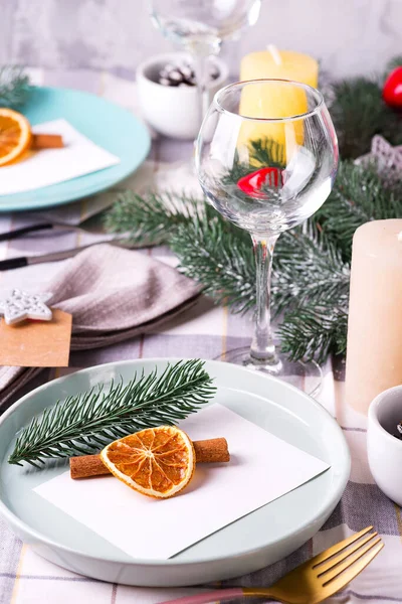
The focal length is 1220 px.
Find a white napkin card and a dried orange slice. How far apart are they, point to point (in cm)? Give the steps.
White napkin card: at (199, 499), depth ≈ 76.8 cm
Dried orange slice: at (153, 460), depth ≈ 77.4 cm
Gap across the image ≈ 3.8 cm
Depth gap = 77.4 - 76.8 = 0.6 cm
Total distance = sqrt(gap across the image^2 + depth gap^2) = sqrt(3.8^2 + 0.6^2) = 3.8 cm
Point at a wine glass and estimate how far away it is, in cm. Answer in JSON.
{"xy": [268, 185], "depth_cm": 84.5}
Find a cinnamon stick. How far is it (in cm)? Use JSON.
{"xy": [200, 448], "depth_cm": 79.3}
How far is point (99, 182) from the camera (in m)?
1.185
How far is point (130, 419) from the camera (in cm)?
81.8
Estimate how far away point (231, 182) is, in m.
0.846
